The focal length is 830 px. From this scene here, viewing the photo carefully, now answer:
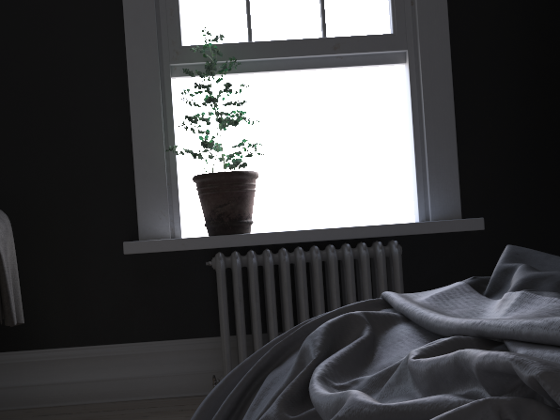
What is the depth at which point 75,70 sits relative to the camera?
15.7 feet

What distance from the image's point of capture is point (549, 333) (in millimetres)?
1193

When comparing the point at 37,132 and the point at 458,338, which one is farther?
the point at 37,132

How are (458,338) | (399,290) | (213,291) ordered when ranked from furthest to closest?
(213,291), (399,290), (458,338)

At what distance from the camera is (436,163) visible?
481 cm

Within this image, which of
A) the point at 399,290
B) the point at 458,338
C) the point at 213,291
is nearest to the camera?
the point at 458,338

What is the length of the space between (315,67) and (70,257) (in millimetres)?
1789

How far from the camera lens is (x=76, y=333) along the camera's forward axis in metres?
4.74

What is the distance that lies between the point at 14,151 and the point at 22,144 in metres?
0.06

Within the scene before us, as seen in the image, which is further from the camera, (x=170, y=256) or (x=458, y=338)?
(x=170, y=256)

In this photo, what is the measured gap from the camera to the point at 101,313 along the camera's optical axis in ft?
15.6

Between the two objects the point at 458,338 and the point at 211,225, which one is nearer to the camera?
the point at 458,338

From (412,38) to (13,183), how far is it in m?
2.43

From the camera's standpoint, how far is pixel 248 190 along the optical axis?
15.0 ft

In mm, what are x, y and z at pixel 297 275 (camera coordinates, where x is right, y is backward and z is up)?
(95, -4583, -363)

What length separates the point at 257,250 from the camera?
4.84 metres

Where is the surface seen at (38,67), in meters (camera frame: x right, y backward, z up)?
(-1.39, -4.77, 0.82)

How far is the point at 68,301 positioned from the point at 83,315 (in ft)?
0.39

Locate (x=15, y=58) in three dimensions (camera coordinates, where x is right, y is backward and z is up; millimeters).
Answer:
(-1522, -4761, 870)

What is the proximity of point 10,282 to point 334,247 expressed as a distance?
175 centimetres

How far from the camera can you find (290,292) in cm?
447

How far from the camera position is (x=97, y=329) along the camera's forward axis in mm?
4745

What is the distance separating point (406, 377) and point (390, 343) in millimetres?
482
